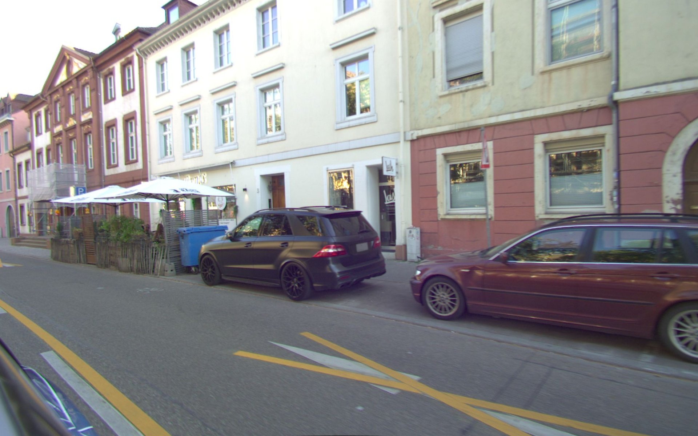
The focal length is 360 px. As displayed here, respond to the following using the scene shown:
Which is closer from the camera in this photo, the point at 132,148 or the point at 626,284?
the point at 626,284

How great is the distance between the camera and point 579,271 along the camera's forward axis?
4.15 meters

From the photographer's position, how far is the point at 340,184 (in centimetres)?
1206

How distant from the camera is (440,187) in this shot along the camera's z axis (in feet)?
32.4

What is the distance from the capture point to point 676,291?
11.9ft

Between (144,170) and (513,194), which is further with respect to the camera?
(144,170)

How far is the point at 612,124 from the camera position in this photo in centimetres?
743

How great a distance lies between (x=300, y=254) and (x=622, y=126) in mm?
6770

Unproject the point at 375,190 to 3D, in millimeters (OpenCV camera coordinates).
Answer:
(1023, -807, 11723)

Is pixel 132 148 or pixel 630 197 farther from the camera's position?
pixel 132 148

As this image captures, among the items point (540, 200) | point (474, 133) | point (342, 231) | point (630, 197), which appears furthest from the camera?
point (474, 133)

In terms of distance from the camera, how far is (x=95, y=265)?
1329 cm

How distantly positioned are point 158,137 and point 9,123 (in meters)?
26.4

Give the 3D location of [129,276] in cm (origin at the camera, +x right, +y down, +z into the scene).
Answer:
(-626, 169, 1059)

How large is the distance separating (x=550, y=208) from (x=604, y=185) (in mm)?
1128

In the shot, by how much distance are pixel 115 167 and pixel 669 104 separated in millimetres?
24520

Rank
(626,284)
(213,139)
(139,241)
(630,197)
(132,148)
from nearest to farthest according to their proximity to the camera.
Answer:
(626,284) → (630,197) → (139,241) → (213,139) → (132,148)

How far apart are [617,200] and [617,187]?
0.86ft

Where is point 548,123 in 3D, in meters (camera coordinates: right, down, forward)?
(4.62, -2.05, 8.18)

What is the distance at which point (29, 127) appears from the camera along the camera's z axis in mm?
34614

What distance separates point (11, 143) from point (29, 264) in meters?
28.3

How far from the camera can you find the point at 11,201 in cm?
3461

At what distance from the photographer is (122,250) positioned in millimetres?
11610
